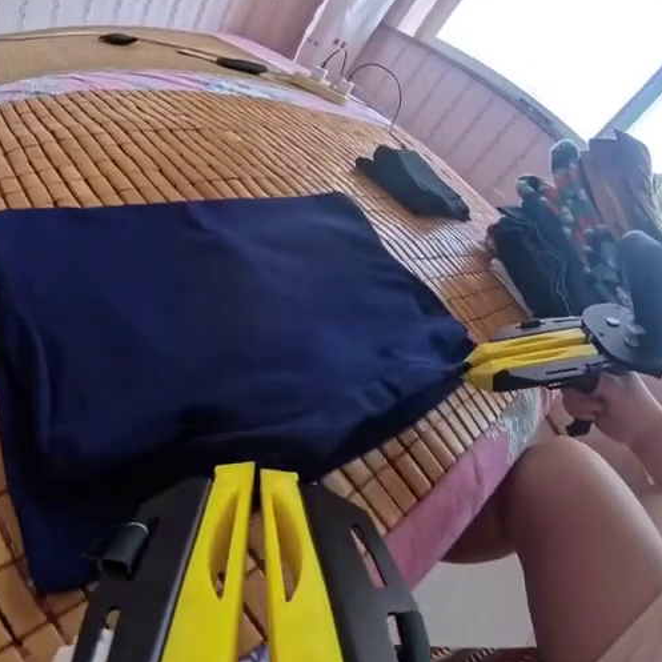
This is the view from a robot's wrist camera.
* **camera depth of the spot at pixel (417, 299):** 55 cm
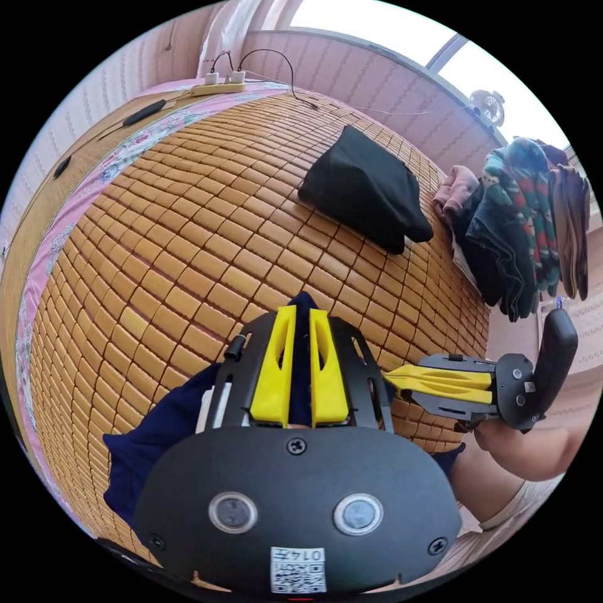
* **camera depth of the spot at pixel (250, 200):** 24 cm
